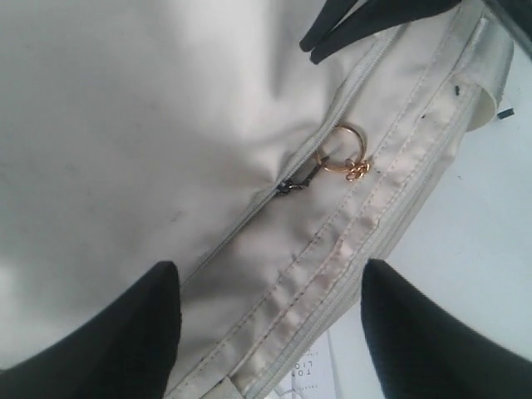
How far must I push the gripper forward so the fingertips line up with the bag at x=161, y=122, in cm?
9.8 centimeters
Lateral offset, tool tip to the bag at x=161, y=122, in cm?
left by 5.2 centimeters
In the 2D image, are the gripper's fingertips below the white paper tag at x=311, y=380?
no
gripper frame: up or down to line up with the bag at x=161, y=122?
up
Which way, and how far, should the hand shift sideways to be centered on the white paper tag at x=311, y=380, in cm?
right by 3.2 centimeters
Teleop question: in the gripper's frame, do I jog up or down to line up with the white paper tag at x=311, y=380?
down
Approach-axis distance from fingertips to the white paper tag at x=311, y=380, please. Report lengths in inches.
5.2 inches
